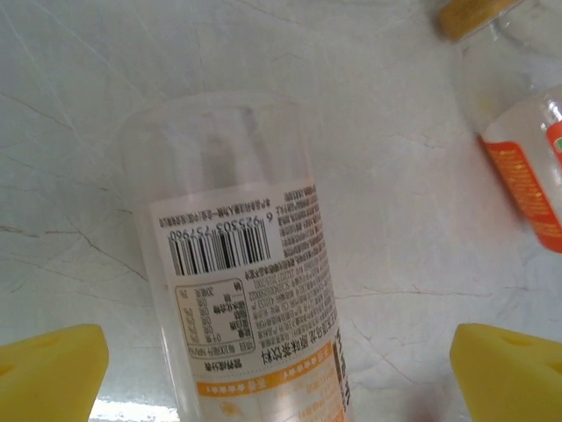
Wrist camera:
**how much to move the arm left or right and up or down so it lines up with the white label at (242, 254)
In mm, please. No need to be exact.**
left 9, up 26

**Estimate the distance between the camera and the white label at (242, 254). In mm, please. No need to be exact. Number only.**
84

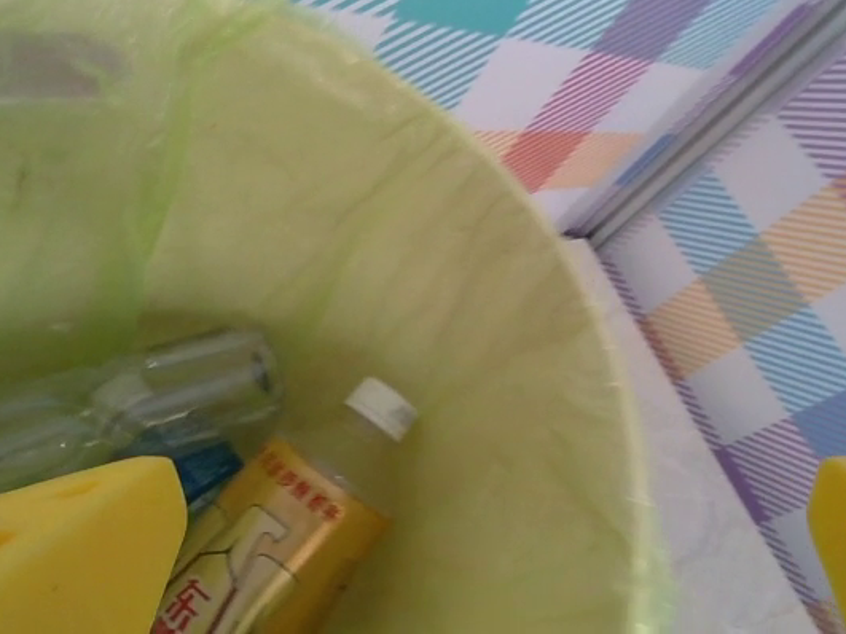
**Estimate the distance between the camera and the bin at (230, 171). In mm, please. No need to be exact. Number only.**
263

